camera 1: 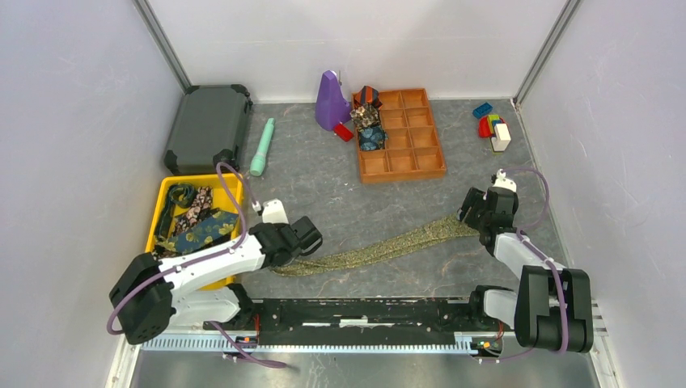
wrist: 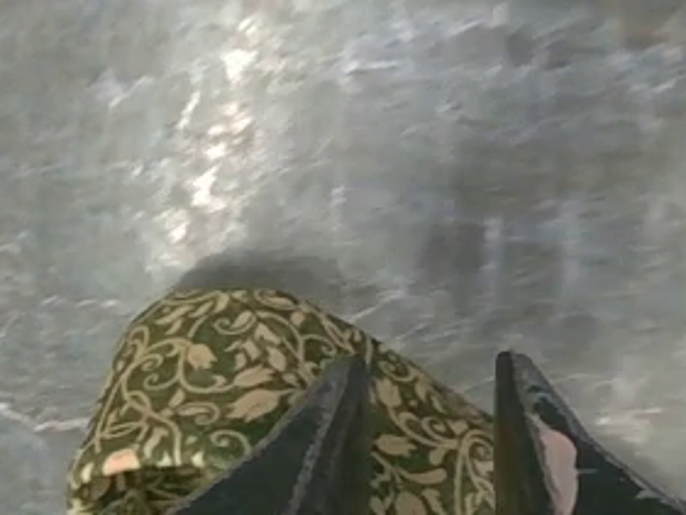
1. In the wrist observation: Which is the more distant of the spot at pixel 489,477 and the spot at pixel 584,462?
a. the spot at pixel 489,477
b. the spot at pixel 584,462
a. the spot at pixel 489,477
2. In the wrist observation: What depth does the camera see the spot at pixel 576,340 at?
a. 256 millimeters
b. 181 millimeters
b. 181 millimeters
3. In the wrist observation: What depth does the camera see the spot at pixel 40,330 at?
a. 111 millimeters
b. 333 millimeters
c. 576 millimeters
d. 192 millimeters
d. 192 millimeters
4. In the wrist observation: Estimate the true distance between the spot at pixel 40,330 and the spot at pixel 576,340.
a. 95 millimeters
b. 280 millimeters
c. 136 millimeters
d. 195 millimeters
a. 95 millimeters
